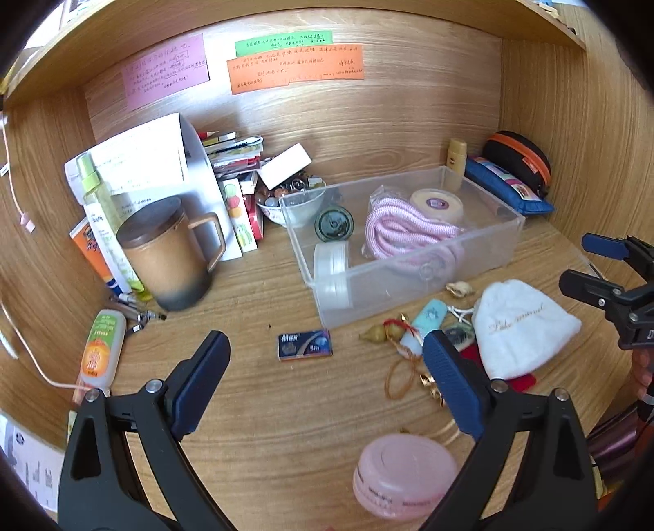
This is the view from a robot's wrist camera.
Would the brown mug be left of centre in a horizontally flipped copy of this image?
No.
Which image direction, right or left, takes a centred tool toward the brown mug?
Left.
